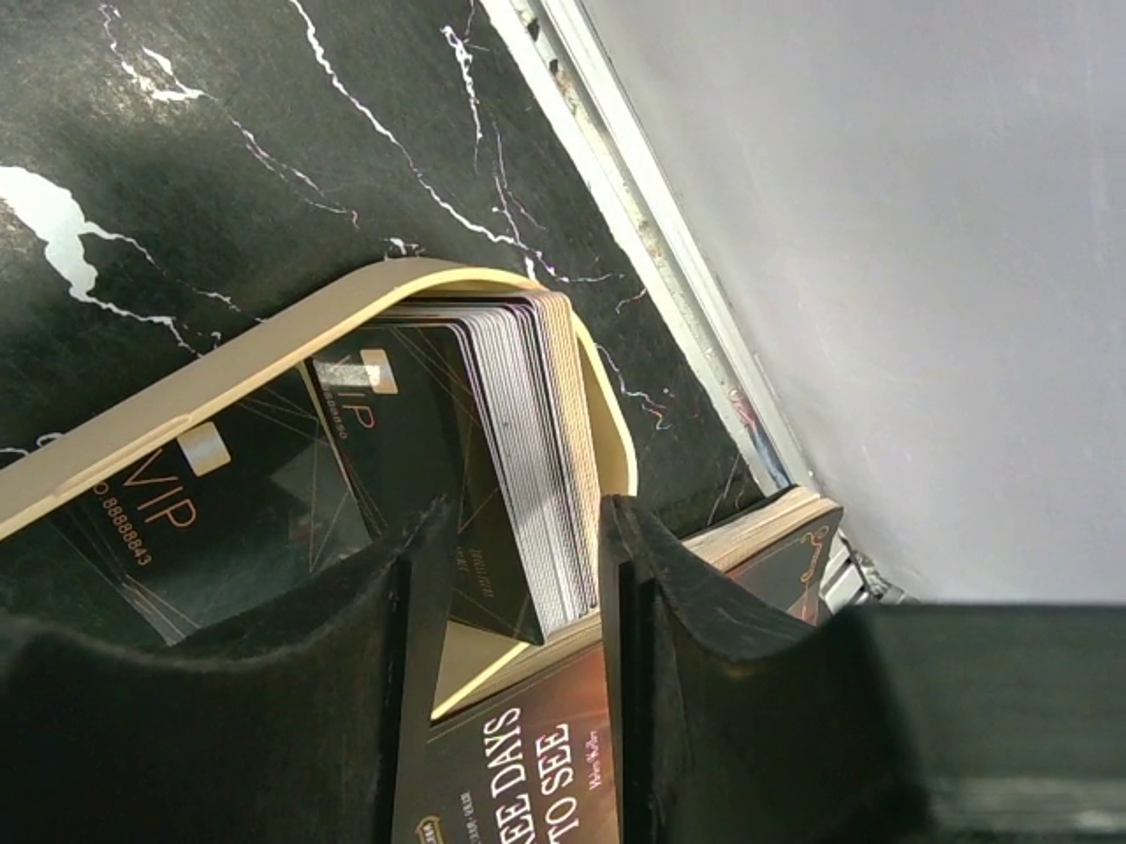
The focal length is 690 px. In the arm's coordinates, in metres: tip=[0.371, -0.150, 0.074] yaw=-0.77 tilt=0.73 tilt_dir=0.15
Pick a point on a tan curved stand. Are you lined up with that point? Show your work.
Tan curved stand: pixel (57, 473)
Spot straight below the gripper: (517, 499)
Gap right in the image ≈ -0.083 m
Gap up in the image ≈ 0.015 m
Image right, in the arm's axes = (cos(yaw), sin(yaw)) = (cos(-0.77), sin(-0.77)) = (0.718, -0.696)
Image up, in the arm's axes = (-sin(yaw), cos(yaw)) = (0.696, 0.718)
Move = gap right · image right + gap up · image up = -0.083 · (0.718, -0.696) + 0.015 · (0.696, 0.718) = (-0.049, 0.069) m
Goal = tip + move = (0.371, -0.150) + (-0.049, 0.069) = (0.322, -0.081) m
Distance to move = √((-0.049)² + 0.069²) = 0.085 m
Lined up (within 0.02 m)? 0.085 ≥ 0.02, so no
